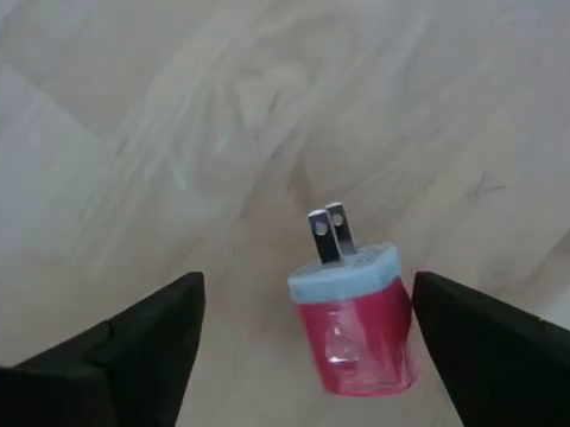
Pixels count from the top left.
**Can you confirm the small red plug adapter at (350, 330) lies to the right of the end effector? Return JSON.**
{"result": true}

